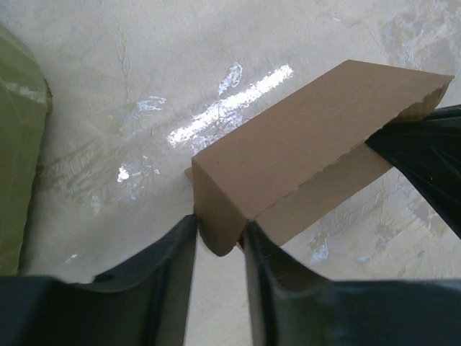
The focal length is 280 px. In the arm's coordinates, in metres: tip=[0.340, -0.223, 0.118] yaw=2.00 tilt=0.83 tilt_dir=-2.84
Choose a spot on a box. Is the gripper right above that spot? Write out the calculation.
Box: pixel (295, 161)
Where the gripper would land: (219, 221)
Offset right in the picture ≈ 0.032 m
Offset up in the picture ≈ 0.032 m
Picture right, in the arm's axes = (cos(yaw), sin(yaw)) = (cos(2.00), sin(2.00)) = (-0.416, 0.909)
Picture up, in the arm's axes = (-sin(yaw), cos(yaw)) = (-0.909, -0.416)
Move = offset right * picture right + offset up * picture up = 0.032 * (-0.416, 0.909) + 0.032 * (-0.909, -0.416) = (-0.042, 0.016) m
Target = tip + move = (0.340, -0.223) + (-0.042, 0.016) = (0.298, -0.207) m
Distance to move = sqrt((-0.042)^2 + 0.016^2) = 0.045 m
Lined up (within 0.02 m)? 0.045 >= 0.02, so no
